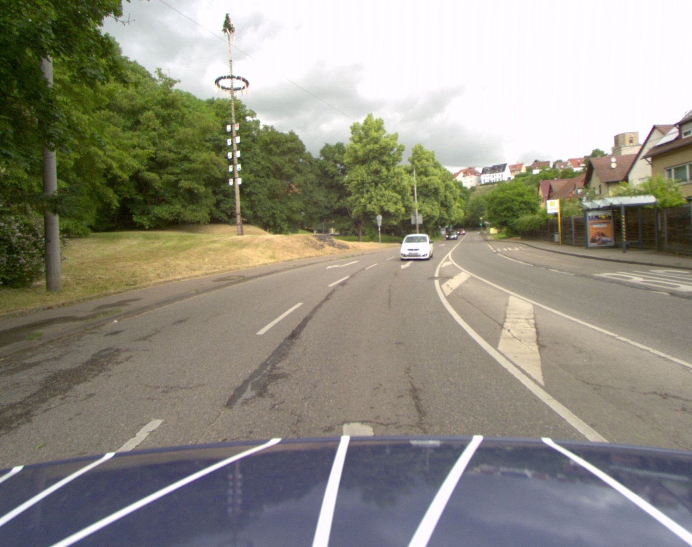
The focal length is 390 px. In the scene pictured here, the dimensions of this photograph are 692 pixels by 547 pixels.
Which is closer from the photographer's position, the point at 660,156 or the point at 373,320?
the point at 373,320

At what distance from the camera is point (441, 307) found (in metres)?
8.81

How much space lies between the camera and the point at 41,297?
33.7 ft

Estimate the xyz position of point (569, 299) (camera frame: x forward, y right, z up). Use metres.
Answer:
(9.30, 5.24, -0.59)

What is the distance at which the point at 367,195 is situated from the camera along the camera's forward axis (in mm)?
43657

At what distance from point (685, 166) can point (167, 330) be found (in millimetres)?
35459

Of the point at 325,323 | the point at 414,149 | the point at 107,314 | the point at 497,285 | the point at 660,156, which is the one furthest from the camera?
the point at 414,149

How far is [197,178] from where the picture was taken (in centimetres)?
4326

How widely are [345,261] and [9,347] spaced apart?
1819cm

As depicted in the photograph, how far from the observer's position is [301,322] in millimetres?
7744

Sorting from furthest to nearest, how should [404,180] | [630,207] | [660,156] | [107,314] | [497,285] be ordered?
1. [404,180]
2. [660,156]
3. [630,207]
4. [497,285]
5. [107,314]

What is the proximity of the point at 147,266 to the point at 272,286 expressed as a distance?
586 cm

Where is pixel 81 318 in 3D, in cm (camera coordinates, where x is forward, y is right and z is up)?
(848, -565, -95)

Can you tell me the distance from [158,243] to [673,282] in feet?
81.3

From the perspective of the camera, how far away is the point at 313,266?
807 inches

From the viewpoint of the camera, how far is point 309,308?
9.25 metres

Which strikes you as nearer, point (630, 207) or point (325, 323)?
point (325, 323)

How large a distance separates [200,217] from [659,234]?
34.9 meters

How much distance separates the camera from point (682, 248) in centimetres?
1565

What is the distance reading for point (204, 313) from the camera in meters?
9.00

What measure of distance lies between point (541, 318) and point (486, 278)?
20.3 ft

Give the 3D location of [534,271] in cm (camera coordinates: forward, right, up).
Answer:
(1563, 750, 11)

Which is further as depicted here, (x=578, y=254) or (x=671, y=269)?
(x=578, y=254)
